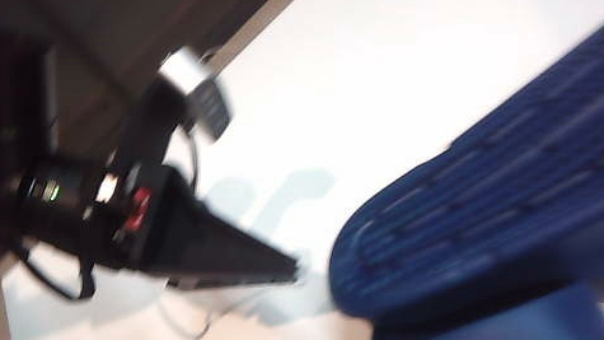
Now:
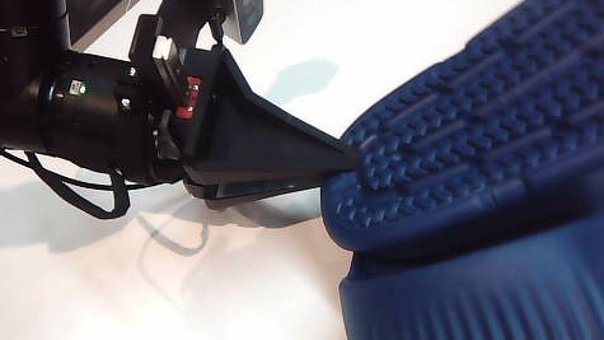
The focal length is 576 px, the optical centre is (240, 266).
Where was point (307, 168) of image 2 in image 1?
moved
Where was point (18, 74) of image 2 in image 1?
moved
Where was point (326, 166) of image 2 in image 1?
moved
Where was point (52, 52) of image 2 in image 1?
moved
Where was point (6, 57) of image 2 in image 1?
moved
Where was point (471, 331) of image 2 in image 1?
out of view
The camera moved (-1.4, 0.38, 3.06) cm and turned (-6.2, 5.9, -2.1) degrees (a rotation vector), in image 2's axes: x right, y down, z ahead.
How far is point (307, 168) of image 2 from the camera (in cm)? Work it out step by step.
In image 1: it moved, so can't triangulate
Depth by eye ≈ 26.8 cm
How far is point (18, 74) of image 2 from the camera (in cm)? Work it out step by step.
In image 1: it moved, so can't triangulate
Depth by eye ≈ 26.3 cm
